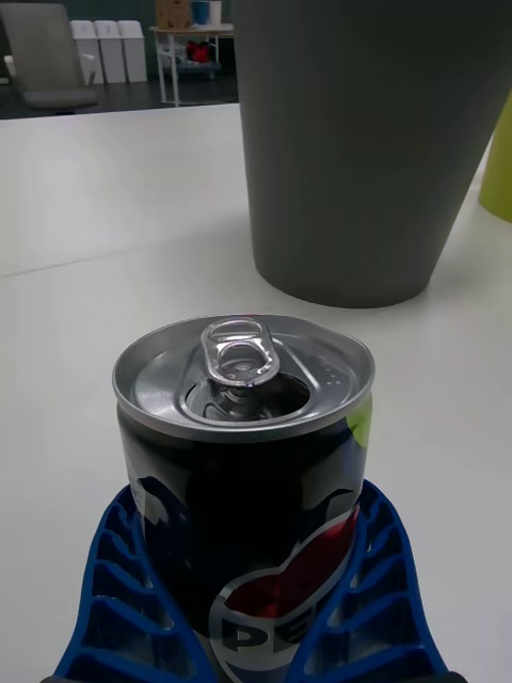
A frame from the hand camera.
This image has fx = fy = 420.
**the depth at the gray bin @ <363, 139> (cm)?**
The estimated depth of the gray bin @ <363, 139> from the camera is 23.8 centimeters.

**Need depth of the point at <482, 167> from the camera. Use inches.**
In camera coordinates, the point at <482, 167> has a depth of 22.6 inches.

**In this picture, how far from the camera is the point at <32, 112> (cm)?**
The point at <32, 112> appears at a camera distance of 318.1 centimeters.

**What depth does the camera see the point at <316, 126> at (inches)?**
From where the picture was taken, the point at <316, 126> is about 9.5 inches away.

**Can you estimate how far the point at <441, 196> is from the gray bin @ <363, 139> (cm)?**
The point at <441, 196> lies at a distance from the gray bin @ <363, 139> of about 7.0 centimeters.

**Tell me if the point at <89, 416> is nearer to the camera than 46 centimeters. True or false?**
True

